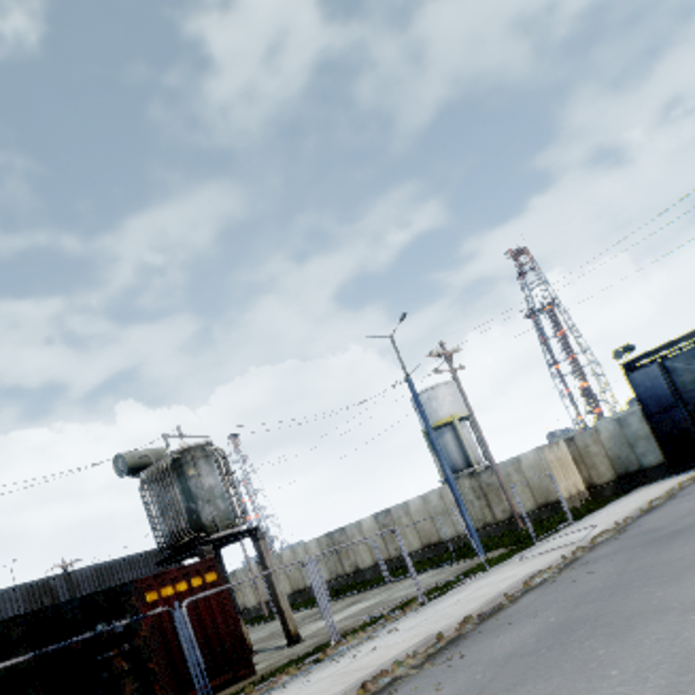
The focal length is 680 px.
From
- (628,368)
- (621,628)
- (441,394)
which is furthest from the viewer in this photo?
(441,394)

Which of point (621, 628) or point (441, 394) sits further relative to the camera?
point (441, 394)

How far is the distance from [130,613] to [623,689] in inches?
415

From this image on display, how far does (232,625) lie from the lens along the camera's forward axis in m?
15.5

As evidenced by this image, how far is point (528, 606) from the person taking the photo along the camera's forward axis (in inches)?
512

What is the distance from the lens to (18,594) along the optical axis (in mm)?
30044

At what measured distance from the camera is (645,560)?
13.7m

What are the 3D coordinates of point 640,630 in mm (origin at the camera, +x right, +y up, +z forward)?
(3652, -3627, 8513)

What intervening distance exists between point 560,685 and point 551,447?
29.7m

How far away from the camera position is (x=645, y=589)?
1086cm

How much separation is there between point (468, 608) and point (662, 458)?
24410 millimetres

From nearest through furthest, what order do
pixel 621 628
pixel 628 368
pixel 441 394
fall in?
1. pixel 621 628
2. pixel 628 368
3. pixel 441 394

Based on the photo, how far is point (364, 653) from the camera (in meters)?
12.9

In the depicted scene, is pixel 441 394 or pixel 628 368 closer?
pixel 628 368

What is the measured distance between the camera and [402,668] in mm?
11086

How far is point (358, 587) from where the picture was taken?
34806mm

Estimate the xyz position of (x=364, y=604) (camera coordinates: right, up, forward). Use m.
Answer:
(0.56, -9.66, 24.22)

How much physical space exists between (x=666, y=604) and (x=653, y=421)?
91.1 feet

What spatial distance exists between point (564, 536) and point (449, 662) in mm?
13586

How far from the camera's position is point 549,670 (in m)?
8.06

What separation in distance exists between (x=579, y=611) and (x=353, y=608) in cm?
1457

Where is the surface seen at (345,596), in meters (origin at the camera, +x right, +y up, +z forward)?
(-0.19, -12.73, 32.94)
